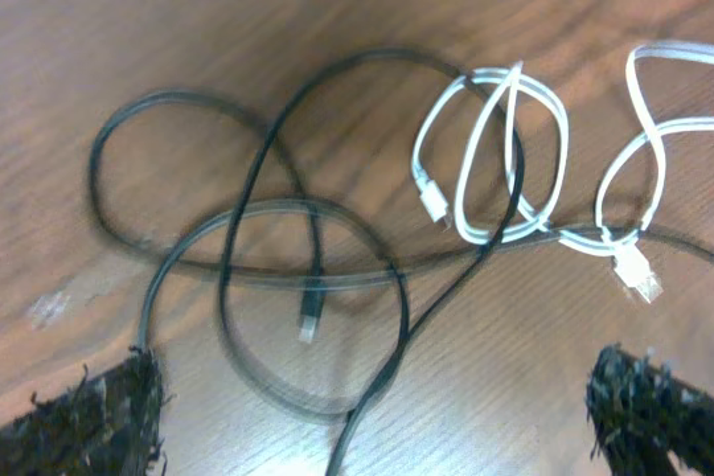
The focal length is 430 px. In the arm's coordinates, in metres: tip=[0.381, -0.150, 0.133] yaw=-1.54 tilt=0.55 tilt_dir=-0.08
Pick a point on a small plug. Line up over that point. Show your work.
Small plug: at (312, 295)
Going straight down, the gripper lands at: (350, 331)
Offset right in the image ≈ -0.021 m
Offset up in the image ≈ 0.020 m
Image right, in the arm's axes = (cos(yaw), sin(yaw)) = (cos(-1.54), sin(-1.54)) = (0.031, -1.000)
Image up, in the arm's axes = (-sin(yaw), cos(yaw)) = (1.000, 0.031)
Move = offset right · image right + offset up · image up = -0.021 · (0.031, -1.000) + 0.020 · (1.000, 0.031) = (0.019, 0.022) m
New position = tip + move = (0.381, -0.150) + (0.019, 0.022) = (0.400, -0.128) m
Distance to move = √(0.019² + 0.022²) = 0.029 m
Already lined up (within 0.02 m)? 0.029 ≥ 0.02, so no
